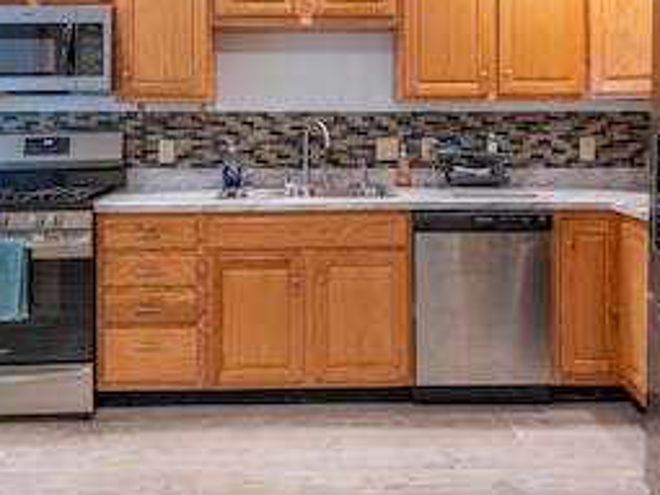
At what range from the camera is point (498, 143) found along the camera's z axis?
3951mm

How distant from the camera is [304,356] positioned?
3443 mm

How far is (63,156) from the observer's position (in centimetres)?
376

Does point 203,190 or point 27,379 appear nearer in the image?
point 27,379

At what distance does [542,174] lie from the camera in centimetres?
401

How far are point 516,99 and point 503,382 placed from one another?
1.37 metres

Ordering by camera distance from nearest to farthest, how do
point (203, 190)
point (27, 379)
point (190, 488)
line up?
point (190, 488), point (27, 379), point (203, 190)

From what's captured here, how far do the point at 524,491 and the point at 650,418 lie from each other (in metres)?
0.50

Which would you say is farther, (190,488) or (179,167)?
(179,167)

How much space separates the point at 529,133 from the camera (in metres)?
3.98

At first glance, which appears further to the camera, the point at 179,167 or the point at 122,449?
the point at 179,167

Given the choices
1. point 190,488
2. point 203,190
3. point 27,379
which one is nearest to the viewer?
point 190,488

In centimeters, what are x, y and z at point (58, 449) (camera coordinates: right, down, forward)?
(-107, 78, 304)

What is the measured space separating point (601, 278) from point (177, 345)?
6.32 ft

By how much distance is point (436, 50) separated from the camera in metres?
3.65

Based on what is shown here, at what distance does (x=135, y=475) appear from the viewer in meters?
2.83

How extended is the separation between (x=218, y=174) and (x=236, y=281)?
2.53 feet

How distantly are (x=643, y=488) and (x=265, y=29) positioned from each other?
2.62 metres

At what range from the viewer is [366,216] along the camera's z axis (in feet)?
11.1

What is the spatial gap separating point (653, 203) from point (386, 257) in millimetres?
1264

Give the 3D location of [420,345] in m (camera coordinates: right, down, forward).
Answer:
(0.40, 0.42, 3.45)

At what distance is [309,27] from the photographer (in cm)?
366

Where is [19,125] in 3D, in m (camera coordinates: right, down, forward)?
(-1.61, -0.64, 3.79)
